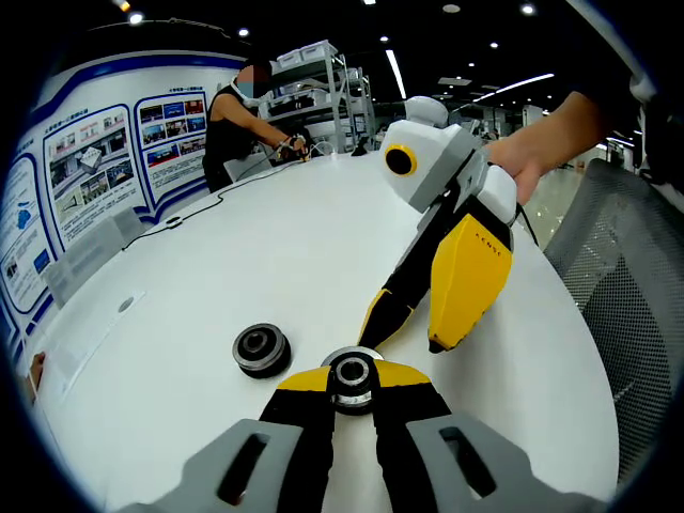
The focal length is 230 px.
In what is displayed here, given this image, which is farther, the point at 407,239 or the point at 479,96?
the point at 479,96

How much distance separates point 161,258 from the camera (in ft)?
1.21

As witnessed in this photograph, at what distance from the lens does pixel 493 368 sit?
0.12m

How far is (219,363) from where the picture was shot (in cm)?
15.1

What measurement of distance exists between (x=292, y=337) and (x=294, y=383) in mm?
83

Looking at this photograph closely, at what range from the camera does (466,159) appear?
0.13 metres

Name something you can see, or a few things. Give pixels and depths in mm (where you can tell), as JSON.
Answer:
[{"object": "metal wheel", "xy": [354, 382], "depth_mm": 113}, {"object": "mesh chair", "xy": [631, 321]}]

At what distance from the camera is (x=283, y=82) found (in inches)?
76.33

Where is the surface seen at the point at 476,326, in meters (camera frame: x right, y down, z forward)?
(0.100, 0.051, 0.154)

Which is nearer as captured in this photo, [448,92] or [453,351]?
[453,351]

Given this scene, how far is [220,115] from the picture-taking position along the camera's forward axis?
94.9 cm

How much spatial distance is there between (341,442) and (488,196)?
15.0 centimetres

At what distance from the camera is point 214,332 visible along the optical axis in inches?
7.14

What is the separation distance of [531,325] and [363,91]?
3.54 meters

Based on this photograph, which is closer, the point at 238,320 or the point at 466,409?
the point at 466,409

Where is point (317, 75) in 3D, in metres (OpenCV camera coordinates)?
(-0.359, -2.133, 1.923)

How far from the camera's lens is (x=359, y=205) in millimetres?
422

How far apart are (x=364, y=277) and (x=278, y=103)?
2514mm
